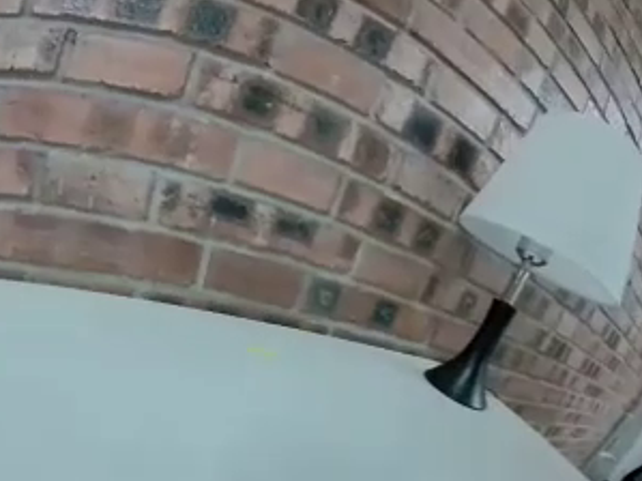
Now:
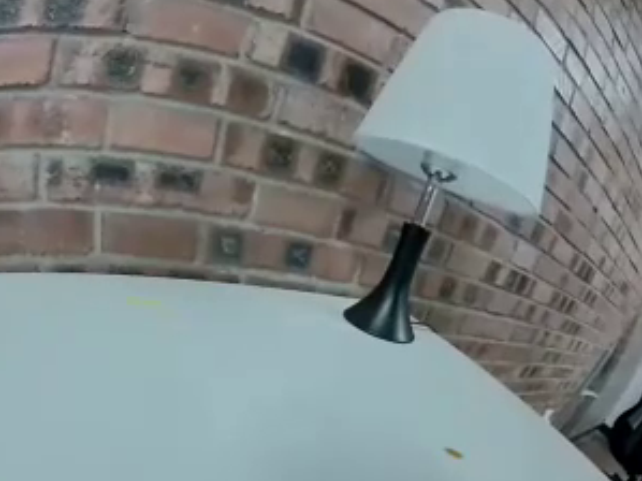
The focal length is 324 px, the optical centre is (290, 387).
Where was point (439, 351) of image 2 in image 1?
[507, 419]
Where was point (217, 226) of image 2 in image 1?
[320, 278]
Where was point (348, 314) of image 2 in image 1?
[431, 377]
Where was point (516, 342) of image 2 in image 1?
[546, 403]
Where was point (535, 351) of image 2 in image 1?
[560, 412]
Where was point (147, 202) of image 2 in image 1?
[259, 245]
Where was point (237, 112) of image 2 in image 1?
[358, 171]
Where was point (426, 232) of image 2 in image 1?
[512, 310]
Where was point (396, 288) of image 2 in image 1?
[477, 358]
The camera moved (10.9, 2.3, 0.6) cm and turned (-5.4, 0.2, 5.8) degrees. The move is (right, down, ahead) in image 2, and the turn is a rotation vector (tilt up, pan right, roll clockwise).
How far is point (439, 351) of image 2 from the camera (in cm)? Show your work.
In image 1: (507, 419)
Lens distortion: too large to triangulate
Depth ≈ 40.4 cm
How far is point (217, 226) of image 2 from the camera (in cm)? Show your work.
In image 1: (320, 278)
Lens distortion: too large to triangulate
Depth ≈ 37.0 cm
